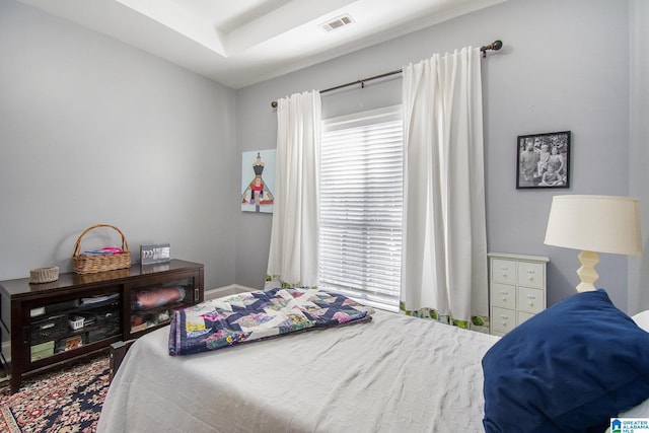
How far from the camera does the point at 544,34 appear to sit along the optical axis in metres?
2.02

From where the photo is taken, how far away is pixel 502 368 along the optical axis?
84 cm

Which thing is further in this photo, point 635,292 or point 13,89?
point 13,89

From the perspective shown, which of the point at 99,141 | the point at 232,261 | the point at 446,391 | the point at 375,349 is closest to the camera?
the point at 446,391

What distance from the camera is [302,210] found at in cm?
310

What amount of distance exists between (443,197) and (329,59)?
1906 mm

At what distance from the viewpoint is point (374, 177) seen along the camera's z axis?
110 inches

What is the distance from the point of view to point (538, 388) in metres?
0.70

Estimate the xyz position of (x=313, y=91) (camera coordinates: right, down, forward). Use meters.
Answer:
(-0.11, -1.31, 3.04)

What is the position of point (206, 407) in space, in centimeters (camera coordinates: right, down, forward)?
(-43, 69, 105)

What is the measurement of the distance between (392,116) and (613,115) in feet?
4.86

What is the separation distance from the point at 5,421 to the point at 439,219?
3007 mm

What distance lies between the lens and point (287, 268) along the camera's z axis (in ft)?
10.5

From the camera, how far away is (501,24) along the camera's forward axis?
2.16 m

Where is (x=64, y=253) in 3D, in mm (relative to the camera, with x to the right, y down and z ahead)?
(-2201, 309, 2449)

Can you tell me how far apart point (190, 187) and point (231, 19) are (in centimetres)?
180

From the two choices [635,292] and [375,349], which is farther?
[635,292]

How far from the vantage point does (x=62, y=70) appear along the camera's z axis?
2.42 m

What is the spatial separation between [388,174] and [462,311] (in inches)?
51.3

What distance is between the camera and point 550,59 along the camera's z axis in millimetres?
2002

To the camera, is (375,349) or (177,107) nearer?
(375,349)

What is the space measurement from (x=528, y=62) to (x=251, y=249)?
10.8ft

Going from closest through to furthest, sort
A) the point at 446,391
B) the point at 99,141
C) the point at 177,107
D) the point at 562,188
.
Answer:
the point at 446,391 < the point at 562,188 < the point at 99,141 < the point at 177,107
